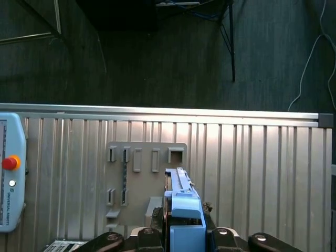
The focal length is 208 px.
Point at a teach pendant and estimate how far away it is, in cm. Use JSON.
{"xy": [10, 174], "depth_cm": 50.4}
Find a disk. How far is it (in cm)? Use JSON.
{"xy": [183, 201], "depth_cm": 12.9}
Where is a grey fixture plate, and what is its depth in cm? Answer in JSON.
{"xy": [147, 174], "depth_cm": 53.4}
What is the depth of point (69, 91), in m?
1.371
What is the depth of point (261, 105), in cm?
135.1
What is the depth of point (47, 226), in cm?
54.4
